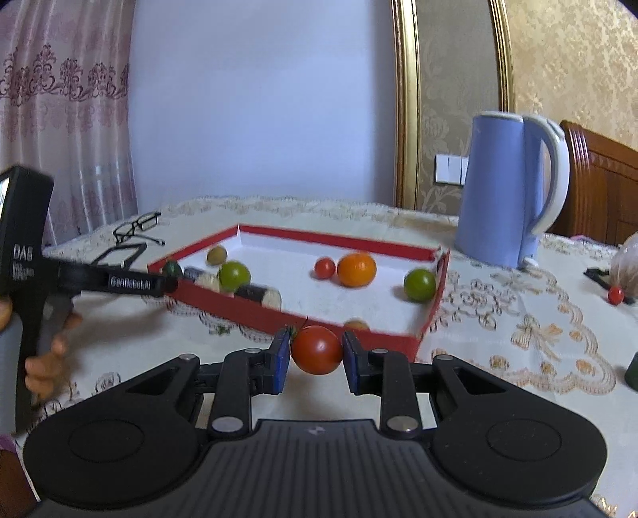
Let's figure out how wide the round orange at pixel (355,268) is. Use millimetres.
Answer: About 44 mm.
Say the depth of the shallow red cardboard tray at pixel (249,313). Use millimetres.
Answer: About 254 mm.
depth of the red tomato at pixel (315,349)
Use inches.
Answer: About 5 in.
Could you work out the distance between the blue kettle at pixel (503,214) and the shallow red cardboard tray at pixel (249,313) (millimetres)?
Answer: About 369 mm.
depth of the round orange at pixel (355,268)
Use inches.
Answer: About 13 in.
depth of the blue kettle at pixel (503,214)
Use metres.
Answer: About 0.37 m.
